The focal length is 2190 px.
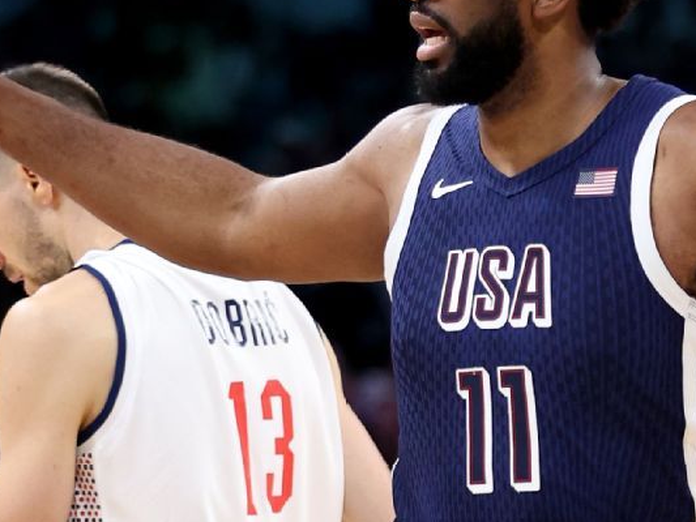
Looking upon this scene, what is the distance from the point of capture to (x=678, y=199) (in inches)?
141

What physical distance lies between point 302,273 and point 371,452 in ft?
2.89

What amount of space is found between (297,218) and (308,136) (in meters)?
9.77

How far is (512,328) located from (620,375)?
0.20m

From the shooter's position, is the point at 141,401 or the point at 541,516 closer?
the point at 541,516

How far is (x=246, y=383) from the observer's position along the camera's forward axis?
4.47 metres

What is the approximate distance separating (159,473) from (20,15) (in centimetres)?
1085

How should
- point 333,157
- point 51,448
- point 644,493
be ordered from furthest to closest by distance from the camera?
1. point 333,157
2. point 51,448
3. point 644,493

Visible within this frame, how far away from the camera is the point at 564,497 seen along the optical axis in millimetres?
3528

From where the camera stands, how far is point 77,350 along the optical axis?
13.9 ft

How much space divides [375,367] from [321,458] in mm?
7958

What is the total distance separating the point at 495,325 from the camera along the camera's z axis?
11.8 feet

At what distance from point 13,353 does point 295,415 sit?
642mm

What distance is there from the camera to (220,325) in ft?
14.7

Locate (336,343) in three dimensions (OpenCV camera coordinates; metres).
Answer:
(-0.07, 0.47, 12.47)

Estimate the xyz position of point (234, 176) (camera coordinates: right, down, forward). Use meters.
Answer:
(-0.21, -0.16, 4.06)

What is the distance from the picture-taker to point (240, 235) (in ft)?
13.1

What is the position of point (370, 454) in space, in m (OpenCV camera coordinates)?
(0.05, 0.42, 4.79)

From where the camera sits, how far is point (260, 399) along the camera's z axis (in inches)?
177

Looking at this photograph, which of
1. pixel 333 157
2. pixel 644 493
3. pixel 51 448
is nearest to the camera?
pixel 644 493

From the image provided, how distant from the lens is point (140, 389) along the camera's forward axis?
4303 millimetres

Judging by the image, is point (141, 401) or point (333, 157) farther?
point (333, 157)
